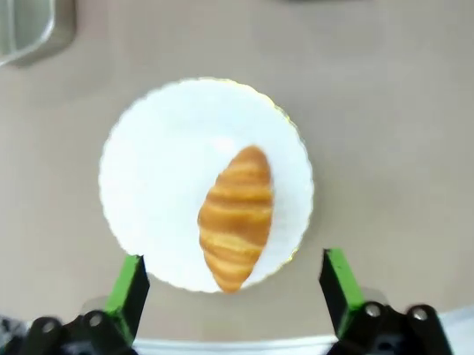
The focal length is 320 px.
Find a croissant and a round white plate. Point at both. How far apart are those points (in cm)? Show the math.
Croissant: at (237, 217), depth: about 27.5 cm
Round white plate: at (157, 157), depth: about 31.7 cm
Gap in the image plane: about 9.5 cm
Depth gap = 31.7 - 27.5 = 4.2 cm
Total distance = sqrt(gap in the image plane^2 + depth gap^2) = sqrt(9.5^2 + 4.2^2) = 10.4 cm
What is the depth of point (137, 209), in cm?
33.0
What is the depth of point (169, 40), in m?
0.30
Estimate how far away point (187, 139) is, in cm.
30.9
